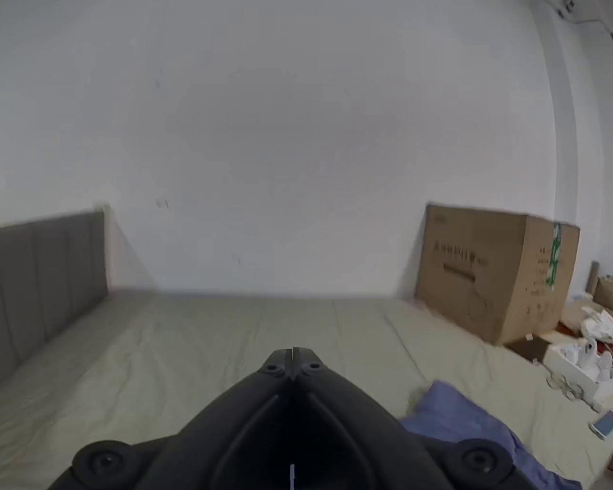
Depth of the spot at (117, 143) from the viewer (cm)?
93.9 cm
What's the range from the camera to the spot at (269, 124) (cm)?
107.7 cm
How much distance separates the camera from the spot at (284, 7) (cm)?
98.2 cm
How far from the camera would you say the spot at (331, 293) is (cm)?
127.5 cm
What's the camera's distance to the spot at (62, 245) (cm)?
62.5 cm
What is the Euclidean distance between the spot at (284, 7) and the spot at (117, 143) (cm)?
101.3 cm
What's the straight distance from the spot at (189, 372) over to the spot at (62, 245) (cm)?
57.5 cm
